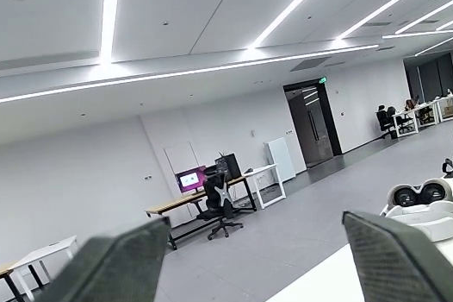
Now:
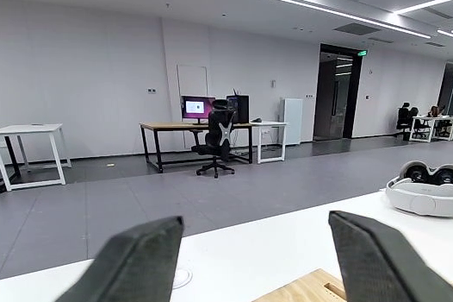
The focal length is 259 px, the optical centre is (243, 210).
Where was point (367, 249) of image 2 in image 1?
on the gripper
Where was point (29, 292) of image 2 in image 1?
out of view
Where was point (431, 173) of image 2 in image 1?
[417, 191]
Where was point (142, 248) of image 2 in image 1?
on the gripper
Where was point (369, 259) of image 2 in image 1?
on the gripper
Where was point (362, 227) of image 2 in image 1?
on the gripper
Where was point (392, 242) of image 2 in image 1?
on the gripper
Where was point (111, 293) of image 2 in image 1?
on the gripper
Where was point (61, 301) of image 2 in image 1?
on the gripper
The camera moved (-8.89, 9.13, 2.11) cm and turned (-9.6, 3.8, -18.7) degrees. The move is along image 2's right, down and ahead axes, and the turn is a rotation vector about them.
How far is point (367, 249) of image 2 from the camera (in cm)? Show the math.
Same point in image 1: it moves with the camera, so can't triangulate
Estimated depth ≈ 7.1 cm
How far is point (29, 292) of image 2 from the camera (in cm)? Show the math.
Same point in image 1: out of view, so can't triangulate
Estimated depth ≈ 37.7 cm
